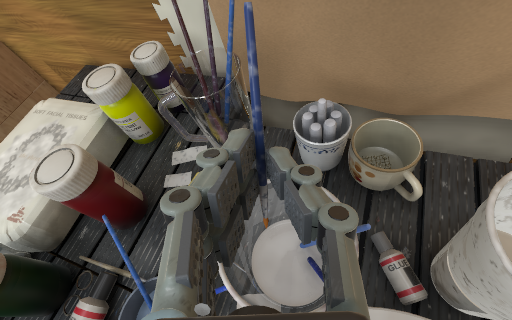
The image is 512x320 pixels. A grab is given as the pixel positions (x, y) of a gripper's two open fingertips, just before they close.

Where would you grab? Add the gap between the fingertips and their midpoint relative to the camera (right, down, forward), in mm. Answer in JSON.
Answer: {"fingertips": [[91, 110], [138, 77]], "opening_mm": 84, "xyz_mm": [-210, -100, 385]}

